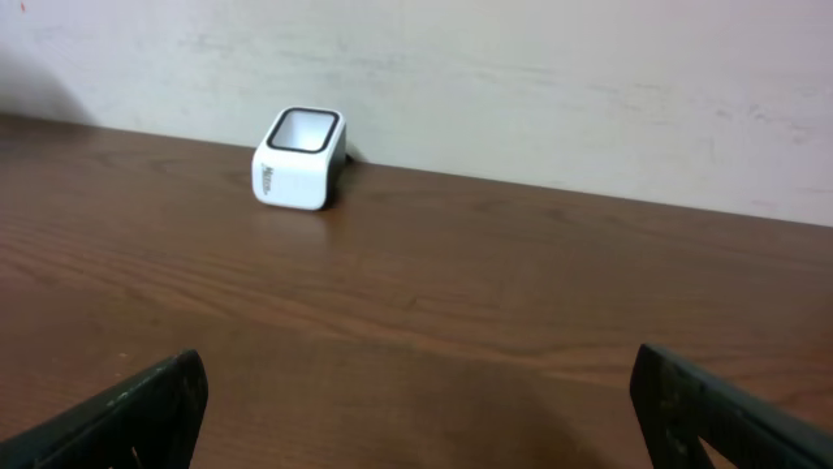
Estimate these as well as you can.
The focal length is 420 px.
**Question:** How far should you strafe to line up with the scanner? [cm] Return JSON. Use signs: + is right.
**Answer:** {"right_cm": -12.5}

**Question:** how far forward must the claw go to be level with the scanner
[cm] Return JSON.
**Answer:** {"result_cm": 37.6}

